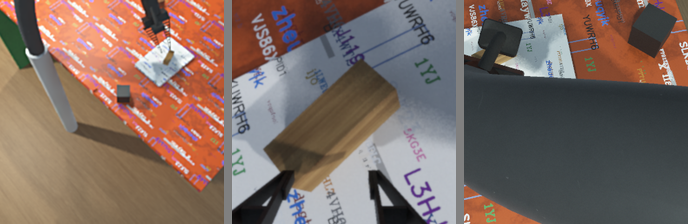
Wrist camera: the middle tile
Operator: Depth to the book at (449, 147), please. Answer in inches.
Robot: 5.4 inches
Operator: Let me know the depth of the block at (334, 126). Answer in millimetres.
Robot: 130 millimetres
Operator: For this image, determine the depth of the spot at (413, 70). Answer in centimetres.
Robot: 15.4 centimetres
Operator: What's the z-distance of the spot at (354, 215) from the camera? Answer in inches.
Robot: 5.4 inches
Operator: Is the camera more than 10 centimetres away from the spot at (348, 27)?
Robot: yep
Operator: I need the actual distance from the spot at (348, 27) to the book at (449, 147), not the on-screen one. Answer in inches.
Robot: 3.5 inches
